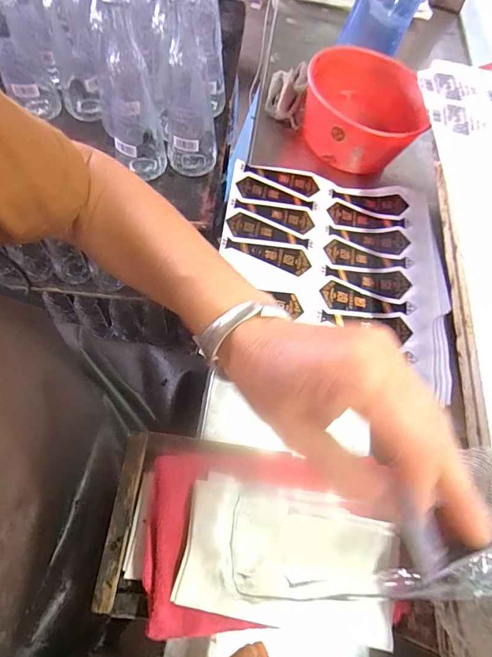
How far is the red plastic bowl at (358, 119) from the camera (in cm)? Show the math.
Edges: (357, 47), (357, 176)
True size ≈ 17.5 cm
Size in the image = 176 - 47 = 129 px
Focal length ≈ 390 px
Distance = focal length * true size / size in the image = 390 * 17.5 / 129 = 52.9 cm
